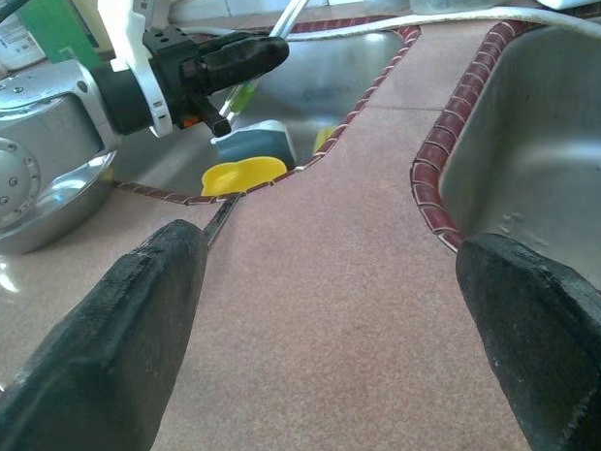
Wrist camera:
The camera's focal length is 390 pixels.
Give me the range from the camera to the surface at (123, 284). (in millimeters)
about 67 mm
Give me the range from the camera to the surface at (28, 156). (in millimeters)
about 220 mm
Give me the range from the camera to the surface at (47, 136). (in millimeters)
about 224 mm
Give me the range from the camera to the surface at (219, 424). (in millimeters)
about 154 mm
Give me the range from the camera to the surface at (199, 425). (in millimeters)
about 156 mm
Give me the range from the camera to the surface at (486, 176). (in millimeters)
about 370 mm
